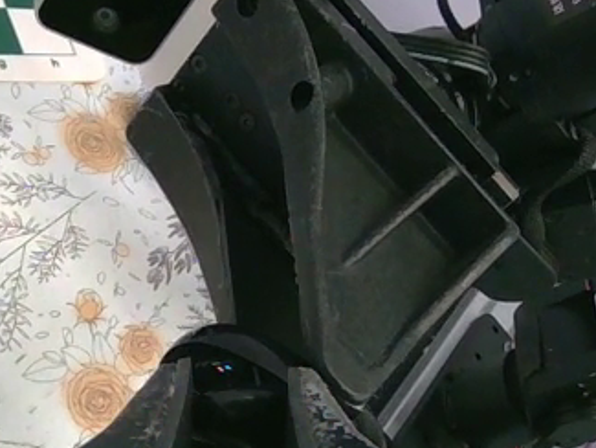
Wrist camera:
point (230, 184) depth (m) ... 0.225
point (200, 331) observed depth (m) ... 0.160
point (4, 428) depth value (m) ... 0.379
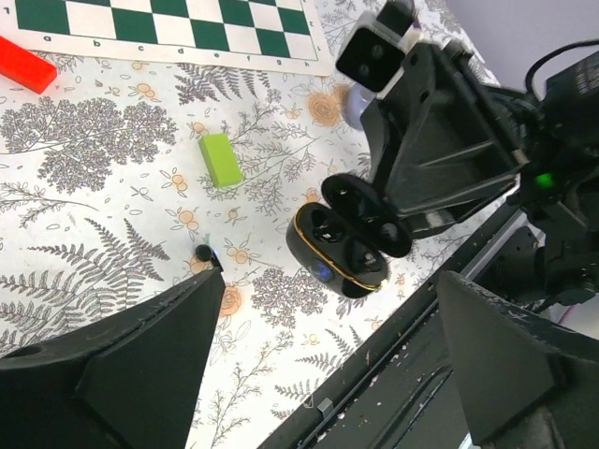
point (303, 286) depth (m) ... 0.395
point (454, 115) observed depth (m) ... 0.226
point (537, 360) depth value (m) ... 0.074
